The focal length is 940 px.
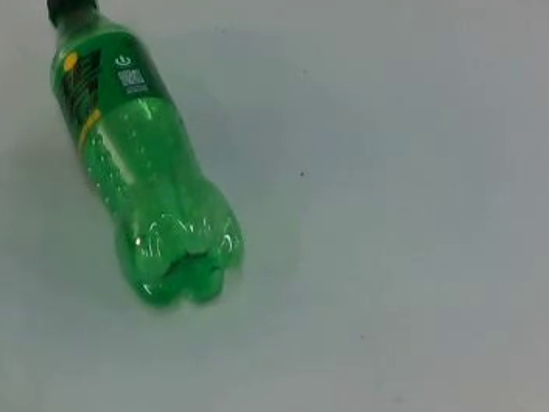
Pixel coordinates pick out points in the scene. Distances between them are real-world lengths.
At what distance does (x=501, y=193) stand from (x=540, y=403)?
12.7 cm

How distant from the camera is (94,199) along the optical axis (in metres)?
0.515

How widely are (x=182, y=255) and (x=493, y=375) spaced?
0.502ft

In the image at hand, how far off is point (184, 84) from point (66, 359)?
8.07 inches

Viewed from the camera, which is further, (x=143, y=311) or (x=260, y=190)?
(x=260, y=190)

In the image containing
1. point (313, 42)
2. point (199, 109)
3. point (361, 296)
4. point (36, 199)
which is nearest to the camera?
point (361, 296)

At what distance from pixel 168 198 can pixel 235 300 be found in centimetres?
6.2

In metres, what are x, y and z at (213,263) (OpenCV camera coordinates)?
(-0.029, 0.028, 0.459)

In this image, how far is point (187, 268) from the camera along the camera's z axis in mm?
455

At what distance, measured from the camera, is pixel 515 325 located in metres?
0.464

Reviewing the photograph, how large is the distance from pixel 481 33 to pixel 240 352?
279 mm

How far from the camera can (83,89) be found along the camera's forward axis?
49.7cm

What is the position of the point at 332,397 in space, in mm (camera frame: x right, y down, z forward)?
(26, 88, 435)

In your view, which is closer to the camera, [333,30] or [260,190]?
[260,190]

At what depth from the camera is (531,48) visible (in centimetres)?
60.1

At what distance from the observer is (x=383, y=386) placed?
44.0 cm

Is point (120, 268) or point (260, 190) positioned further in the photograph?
point (260, 190)

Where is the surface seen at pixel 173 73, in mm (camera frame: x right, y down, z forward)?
(-63, -82, 587)

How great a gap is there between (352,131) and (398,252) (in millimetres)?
92

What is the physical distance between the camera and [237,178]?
527mm

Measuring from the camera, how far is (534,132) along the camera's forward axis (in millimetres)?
552

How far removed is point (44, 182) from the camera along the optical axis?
20.62 inches

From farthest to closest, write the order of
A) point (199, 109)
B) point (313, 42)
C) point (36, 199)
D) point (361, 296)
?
point (313, 42) → point (199, 109) → point (36, 199) → point (361, 296)
